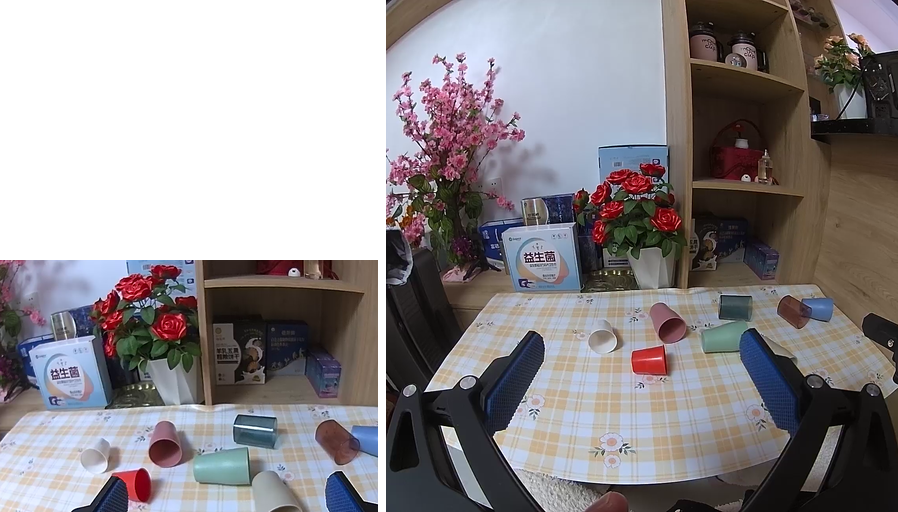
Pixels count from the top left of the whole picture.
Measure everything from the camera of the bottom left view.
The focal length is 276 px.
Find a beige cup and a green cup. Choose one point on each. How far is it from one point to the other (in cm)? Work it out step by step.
Beige cup: pixel (277, 503), depth ~ 39.3 cm
Green cup: pixel (223, 466), depth ~ 49.3 cm
Difference across the image ~ 9.1 cm
Depth difference = 49.3 - 39.3 = 10.0 cm
Total distance = sqrt(difference across the image**2 + depth difference**2) = sqrt(9.1**2 + 10.0**2) = 13.5 cm
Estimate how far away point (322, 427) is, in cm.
58.7
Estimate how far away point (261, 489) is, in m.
0.436
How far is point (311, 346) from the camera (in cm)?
96.1
